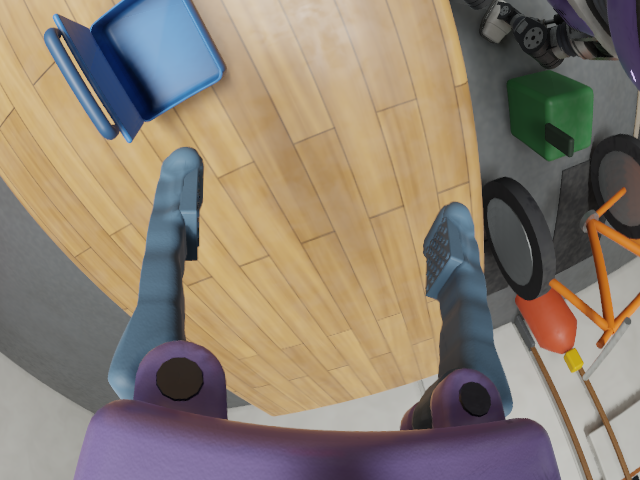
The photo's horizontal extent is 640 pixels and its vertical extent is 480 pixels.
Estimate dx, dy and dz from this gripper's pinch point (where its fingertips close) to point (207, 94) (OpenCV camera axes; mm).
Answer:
(-144, -168, 225)

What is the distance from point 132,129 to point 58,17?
0.132 metres

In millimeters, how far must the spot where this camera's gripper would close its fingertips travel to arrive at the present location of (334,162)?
322

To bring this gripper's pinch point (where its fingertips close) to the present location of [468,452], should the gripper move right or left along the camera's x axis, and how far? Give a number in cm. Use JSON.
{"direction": "right", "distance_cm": 2.3}

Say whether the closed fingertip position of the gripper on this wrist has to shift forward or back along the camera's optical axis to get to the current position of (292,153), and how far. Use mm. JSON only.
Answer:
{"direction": "forward", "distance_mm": 293}

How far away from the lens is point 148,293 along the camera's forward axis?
0.222 feet

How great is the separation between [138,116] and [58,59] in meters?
0.148

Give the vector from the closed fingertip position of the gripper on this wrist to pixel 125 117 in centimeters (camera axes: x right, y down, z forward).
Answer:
(-18.3, -9.7, 11.0)

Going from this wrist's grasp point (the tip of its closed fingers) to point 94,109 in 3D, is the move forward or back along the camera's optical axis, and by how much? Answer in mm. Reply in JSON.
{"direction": "forward", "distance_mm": 55}

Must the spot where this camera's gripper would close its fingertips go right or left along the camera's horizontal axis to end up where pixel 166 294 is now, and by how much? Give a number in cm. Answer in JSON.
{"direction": "left", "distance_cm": 3.8}

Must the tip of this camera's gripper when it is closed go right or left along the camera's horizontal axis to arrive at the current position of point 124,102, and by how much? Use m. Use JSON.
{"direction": "left", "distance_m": 0.204}

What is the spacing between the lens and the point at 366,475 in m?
0.036

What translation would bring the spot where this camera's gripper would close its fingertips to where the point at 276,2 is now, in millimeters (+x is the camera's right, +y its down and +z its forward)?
(-52, -258, 162)

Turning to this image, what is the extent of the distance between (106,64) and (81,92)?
12.1cm

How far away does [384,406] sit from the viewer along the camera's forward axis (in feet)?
8.163

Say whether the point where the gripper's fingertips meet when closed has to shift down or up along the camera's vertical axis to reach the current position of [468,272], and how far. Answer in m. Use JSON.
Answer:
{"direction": "down", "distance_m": 0.029}

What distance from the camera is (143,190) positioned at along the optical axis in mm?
433

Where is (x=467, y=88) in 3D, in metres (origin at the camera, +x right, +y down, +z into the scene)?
(0.210, -0.215, 0.386)

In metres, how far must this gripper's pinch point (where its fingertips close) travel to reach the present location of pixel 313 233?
0.386

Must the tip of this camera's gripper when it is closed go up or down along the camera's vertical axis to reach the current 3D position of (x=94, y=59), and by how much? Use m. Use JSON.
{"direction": "up", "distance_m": 0.155}
